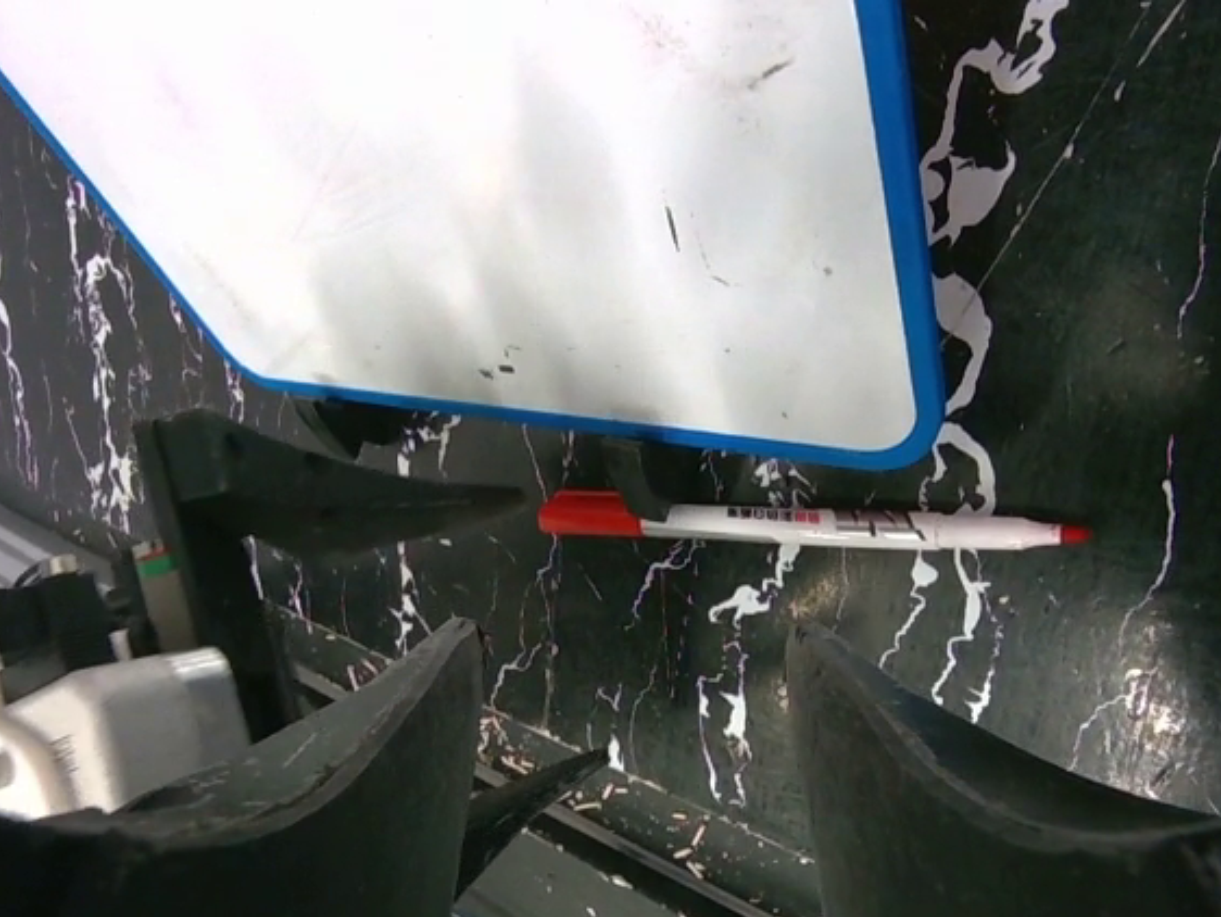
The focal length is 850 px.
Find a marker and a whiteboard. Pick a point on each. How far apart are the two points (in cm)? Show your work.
Marker: at (576, 511), depth ≈ 28.3 cm
Whiteboard: at (600, 216), depth ≈ 19.2 cm
Offset in the image plane ≈ 6.6 cm
Depth offset = 28.3 - 19.2 = 9.1 cm
Total distance = √(offset in the image plane² + depth offset²) = √(6.6² + 9.1²) = 11.2 cm
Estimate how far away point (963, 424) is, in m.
0.22
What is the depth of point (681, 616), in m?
0.28
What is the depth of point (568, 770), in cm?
27.6
